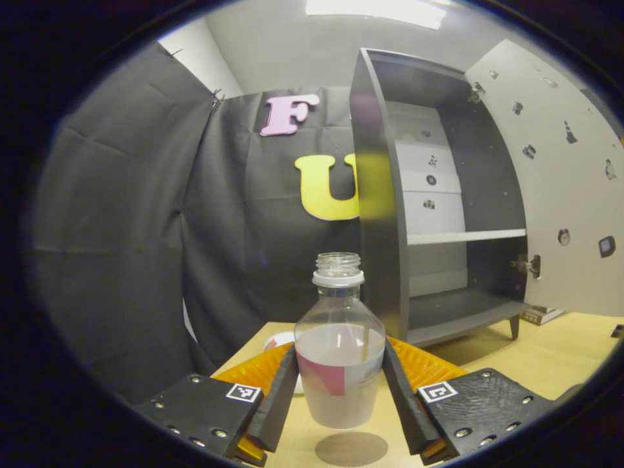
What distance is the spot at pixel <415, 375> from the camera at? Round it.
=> about 3 inches
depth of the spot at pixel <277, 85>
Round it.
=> about 53 inches
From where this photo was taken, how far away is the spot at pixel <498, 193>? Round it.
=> about 15 inches
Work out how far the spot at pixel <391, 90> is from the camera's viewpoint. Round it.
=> about 22 inches
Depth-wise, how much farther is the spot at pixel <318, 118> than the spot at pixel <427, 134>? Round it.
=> about 9 inches
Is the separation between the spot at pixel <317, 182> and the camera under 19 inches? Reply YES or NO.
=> NO
